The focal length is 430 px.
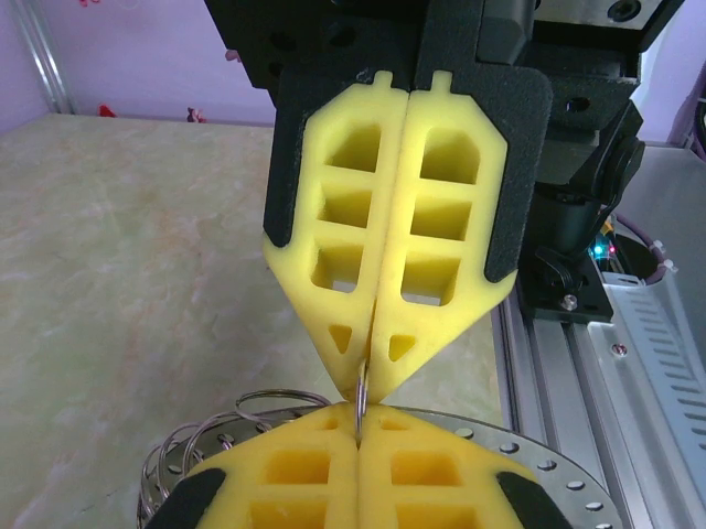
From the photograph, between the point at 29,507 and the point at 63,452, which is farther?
the point at 63,452

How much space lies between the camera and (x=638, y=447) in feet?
0.85

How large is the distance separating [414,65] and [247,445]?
0.08 metres

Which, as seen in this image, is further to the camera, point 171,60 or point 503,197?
point 171,60

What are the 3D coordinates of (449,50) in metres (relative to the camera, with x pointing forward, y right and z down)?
(0.080, 0.018, -0.040)

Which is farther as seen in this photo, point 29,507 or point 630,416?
point 630,416

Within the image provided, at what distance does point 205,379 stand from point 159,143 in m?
0.46

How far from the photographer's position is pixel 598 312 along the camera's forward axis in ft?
1.12

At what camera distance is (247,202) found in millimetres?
493

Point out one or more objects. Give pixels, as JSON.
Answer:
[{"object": "keyring", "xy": [361, 395]}]

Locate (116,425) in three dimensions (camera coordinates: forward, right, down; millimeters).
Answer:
(270, -149, 102)

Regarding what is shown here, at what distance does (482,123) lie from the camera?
8.0cm

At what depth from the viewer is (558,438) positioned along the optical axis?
26.6cm

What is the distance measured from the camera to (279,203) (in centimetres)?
8.9

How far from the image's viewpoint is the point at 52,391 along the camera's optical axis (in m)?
0.29

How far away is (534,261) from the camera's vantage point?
37.9 centimetres

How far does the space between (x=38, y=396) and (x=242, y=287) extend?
160 millimetres
